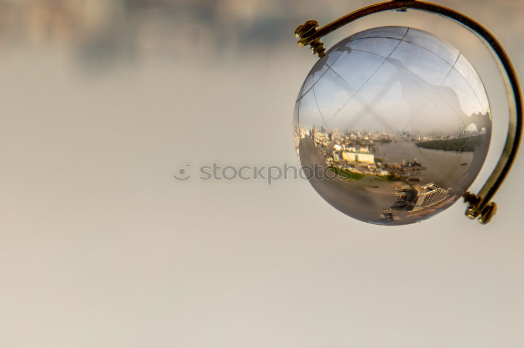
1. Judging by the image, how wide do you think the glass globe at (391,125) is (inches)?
around 2.4 in
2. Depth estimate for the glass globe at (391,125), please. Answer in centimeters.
around 21.1 cm
